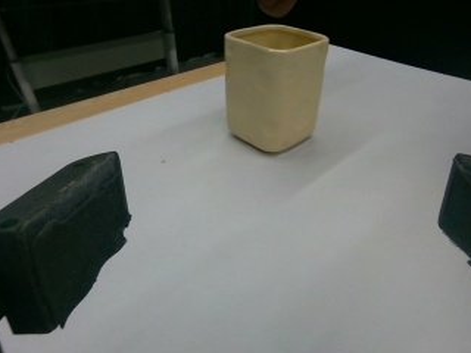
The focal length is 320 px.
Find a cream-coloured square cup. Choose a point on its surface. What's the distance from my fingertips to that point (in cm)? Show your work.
Where the fingertips would meet: pixel (289, 182), depth ≈ 11.2 cm
Cream-coloured square cup: pixel (277, 53), depth ≈ 27.3 cm
Forward = object depth − fingertip depth = 27.3 − 11.2 = 16.1 cm
Right of the fingertips ≈ 0.4 cm
Down from the fingertips ≈ -10.7 cm
Straight-line distance = √(forward² + right² + down²) = √(16.1² + 0.4² + (-10.7)²) = 19.3 cm
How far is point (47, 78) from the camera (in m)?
1.482
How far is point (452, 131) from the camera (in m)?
0.399
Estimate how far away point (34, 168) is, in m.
0.311
